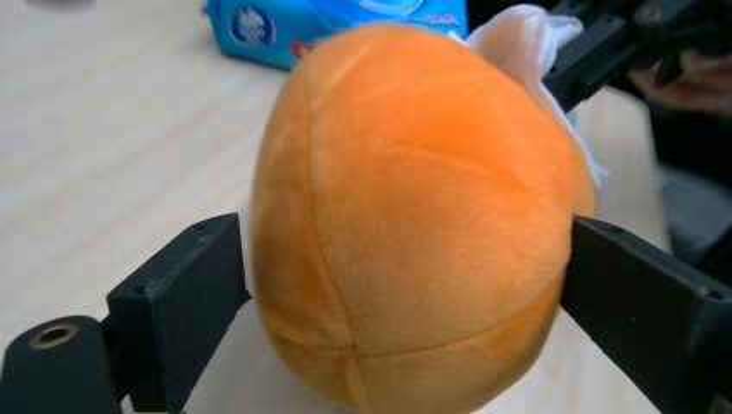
In this picture, how far from the camera is the point at (442, 256)? Roughly is fine. ~70 mm.
For this image, determine the depth of the point at (589, 392). Roughly is fine. ~171 mm.
distance camera the point at (164, 321)
Roughly is fine. ~62 mm.
Determine whether the point at (508, 311) is located at a distance greater than 48 mm from the camera. Yes.
